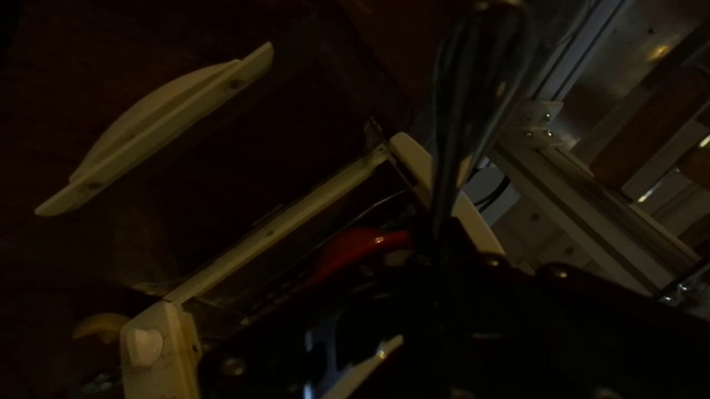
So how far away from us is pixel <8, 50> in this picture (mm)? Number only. 233
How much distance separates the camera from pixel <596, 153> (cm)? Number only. 42.3
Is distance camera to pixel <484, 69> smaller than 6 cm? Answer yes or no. no
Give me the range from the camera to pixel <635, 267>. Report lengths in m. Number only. 0.370
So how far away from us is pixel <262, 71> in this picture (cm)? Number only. 27.7
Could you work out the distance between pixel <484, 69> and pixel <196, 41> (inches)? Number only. 9.0
